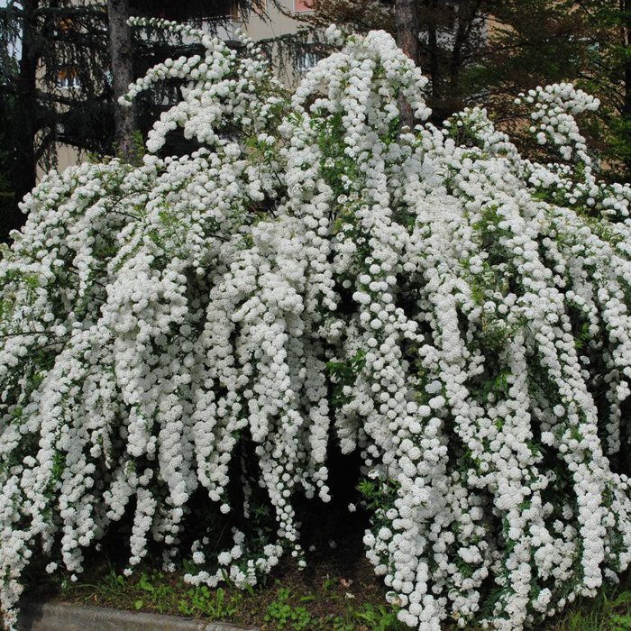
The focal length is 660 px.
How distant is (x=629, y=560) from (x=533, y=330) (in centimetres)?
123

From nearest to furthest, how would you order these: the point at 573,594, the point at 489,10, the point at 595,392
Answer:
1. the point at 573,594
2. the point at 595,392
3. the point at 489,10

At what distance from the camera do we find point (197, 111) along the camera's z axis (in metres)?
3.97

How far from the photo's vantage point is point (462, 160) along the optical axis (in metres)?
3.94

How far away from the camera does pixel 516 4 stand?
1111 centimetres

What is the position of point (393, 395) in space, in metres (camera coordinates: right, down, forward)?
(0.37, 0.38, 3.17)

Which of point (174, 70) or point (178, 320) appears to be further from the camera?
point (174, 70)

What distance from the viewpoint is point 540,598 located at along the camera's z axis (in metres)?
2.96

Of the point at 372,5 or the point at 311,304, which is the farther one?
the point at 372,5

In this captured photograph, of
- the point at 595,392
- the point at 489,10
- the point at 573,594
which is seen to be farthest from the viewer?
the point at 489,10

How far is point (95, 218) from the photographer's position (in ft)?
12.5

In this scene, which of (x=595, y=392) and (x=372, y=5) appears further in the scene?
(x=372, y=5)

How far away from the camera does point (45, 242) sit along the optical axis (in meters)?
3.85

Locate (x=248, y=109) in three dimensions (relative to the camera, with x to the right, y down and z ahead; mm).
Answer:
(-423, -1297, 4168)

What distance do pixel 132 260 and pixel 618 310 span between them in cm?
248

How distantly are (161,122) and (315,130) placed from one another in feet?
3.09

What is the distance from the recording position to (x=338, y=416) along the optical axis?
11.6ft

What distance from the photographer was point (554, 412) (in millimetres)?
3078

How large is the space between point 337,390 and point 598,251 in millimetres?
1517

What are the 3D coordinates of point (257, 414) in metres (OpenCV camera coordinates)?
(-0.29, 0.49, 3.28)

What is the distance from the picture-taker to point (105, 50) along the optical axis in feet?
38.4

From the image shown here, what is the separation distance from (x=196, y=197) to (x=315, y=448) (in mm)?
1527

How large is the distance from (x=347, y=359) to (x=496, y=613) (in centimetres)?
140
